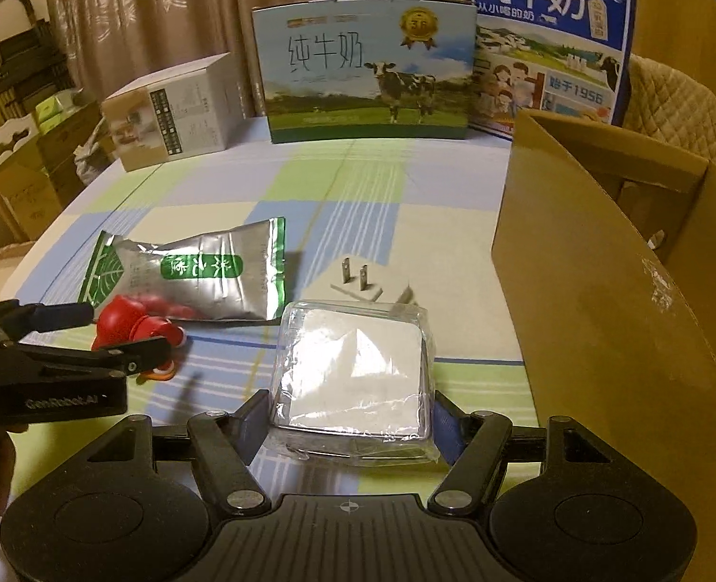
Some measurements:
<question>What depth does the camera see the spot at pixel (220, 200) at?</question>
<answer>The spot at pixel (220, 200) sits about 36.3 cm away.</answer>
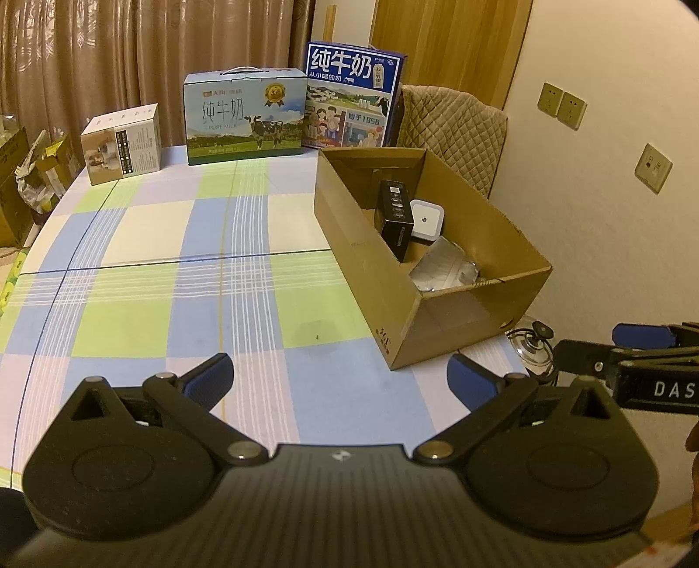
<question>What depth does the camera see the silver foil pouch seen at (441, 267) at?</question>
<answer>The silver foil pouch seen at (441, 267) sits about 40.2 cm away.</answer>
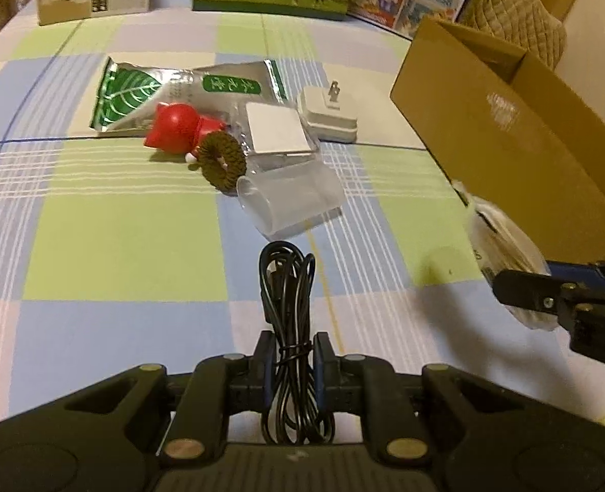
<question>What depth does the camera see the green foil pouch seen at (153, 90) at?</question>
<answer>The green foil pouch seen at (153, 90) sits about 31.2 cm away.</answer>
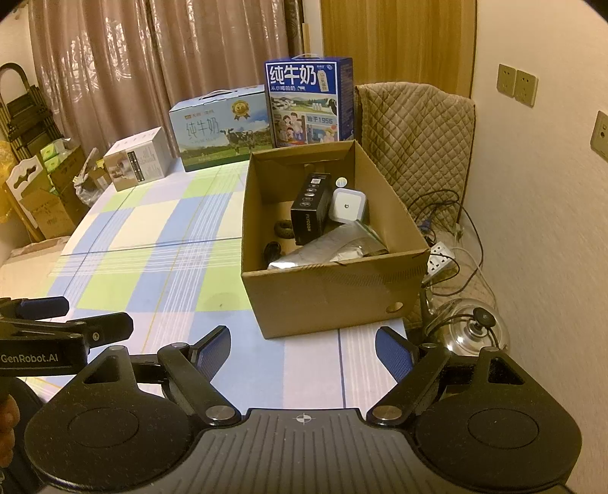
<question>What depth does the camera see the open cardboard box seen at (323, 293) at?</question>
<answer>The open cardboard box seen at (323, 293) sits about 32.4 cm away.</answer>
